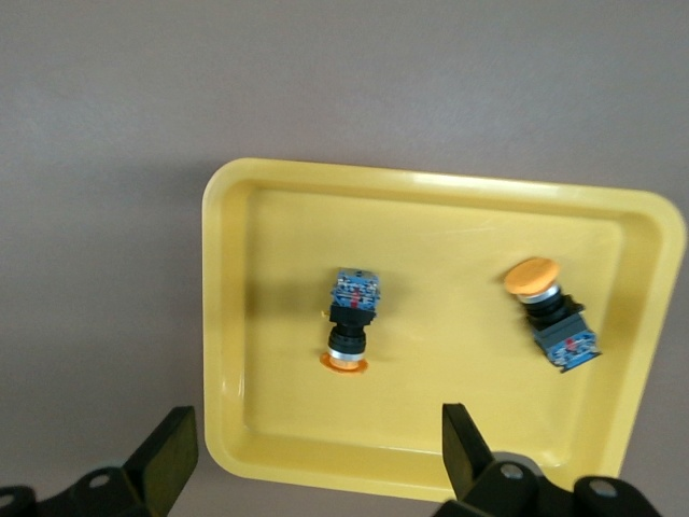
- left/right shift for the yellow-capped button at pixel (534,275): right by 145mm
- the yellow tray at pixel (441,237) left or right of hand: right
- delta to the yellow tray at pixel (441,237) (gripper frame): right by 83mm, up by 59mm, forward by 154mm
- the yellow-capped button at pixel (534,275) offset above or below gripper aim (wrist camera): up by 34mm
